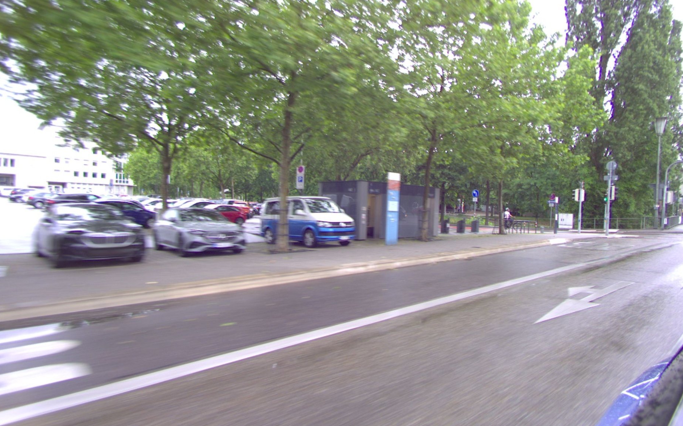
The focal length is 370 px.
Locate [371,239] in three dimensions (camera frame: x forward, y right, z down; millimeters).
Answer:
(16636, 1344, 1154)

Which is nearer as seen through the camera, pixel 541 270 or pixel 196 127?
pixel 541 270

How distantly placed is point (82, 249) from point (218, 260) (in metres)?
2.93

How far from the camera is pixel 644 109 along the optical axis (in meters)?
29.7

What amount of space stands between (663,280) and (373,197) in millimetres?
12406

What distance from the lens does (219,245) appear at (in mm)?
10516

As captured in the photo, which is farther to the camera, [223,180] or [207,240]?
[223,180]

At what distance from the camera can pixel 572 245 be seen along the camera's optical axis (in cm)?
1631

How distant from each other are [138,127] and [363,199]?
40.8 feet

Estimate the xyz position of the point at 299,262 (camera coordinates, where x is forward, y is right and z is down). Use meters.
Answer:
(9.25, -1.06, 1.20)

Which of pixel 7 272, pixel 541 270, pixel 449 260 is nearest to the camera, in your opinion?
pixel 7 272

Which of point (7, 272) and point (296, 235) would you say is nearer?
point (7, 272)

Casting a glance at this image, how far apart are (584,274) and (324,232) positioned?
7786 mm

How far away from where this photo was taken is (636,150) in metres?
32.2

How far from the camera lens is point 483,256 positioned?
40.4ft

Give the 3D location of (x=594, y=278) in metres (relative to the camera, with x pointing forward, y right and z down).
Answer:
(8.44, 5.77, 1.43)

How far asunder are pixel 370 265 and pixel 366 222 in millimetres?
10402

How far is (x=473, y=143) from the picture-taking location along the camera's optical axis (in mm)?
15023

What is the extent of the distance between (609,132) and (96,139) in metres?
36.7

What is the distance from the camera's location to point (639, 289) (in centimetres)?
729

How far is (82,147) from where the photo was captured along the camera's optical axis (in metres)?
17.1

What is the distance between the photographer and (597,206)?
34.8 m

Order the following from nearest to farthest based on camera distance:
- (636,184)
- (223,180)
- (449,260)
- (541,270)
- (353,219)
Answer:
(541,270) → (449,260) → (353,219) → (636,184) → (223,180)
